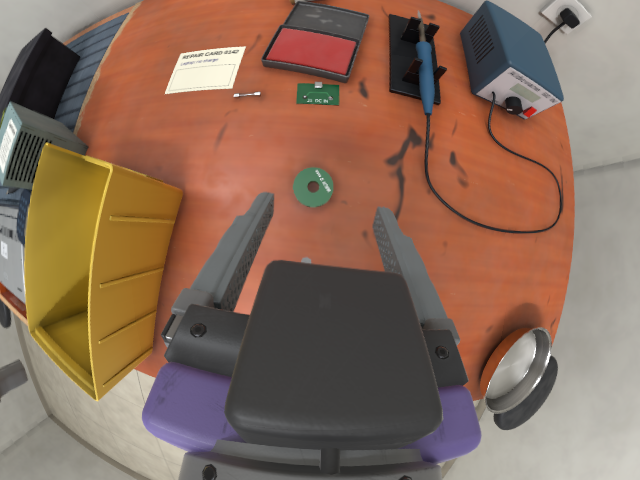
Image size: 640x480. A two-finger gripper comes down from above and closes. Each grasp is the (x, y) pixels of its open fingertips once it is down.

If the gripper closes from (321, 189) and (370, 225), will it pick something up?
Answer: No

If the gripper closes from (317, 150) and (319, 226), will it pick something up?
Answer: Yes

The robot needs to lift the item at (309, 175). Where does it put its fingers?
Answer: [[283, 187], [342, 187]]

